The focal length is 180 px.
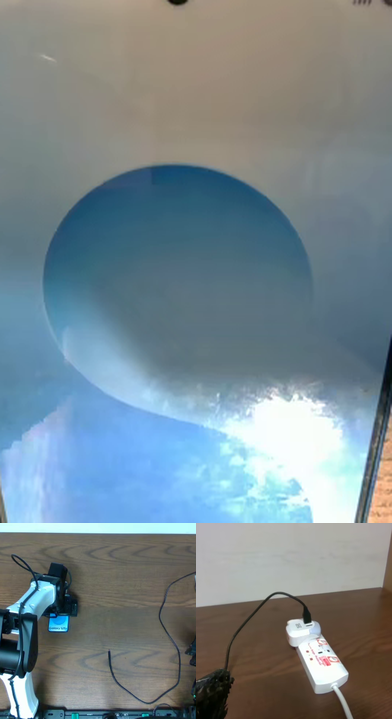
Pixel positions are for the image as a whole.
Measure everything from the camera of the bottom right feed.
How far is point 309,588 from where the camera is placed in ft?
2.10

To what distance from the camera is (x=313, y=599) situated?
2.014 ft

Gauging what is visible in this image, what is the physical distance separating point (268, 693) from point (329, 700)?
0.10m

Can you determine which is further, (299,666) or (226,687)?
(299,666)

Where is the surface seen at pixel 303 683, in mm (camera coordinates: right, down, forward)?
(17, 107, 301)

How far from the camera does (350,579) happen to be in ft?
2.17

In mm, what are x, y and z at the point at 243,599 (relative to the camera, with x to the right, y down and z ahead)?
(-165, -71, 604)

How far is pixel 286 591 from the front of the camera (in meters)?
0.62

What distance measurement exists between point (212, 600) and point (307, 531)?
367mm

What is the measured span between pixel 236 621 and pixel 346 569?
42.1 cm

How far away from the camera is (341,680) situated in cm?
28.0

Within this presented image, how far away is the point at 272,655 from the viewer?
369 mm

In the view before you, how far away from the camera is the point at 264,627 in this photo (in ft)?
1.54

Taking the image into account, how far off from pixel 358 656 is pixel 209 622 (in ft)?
1.29

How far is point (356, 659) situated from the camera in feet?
1.13

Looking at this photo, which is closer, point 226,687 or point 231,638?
point 226,687

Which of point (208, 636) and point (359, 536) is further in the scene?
point (359, 536)
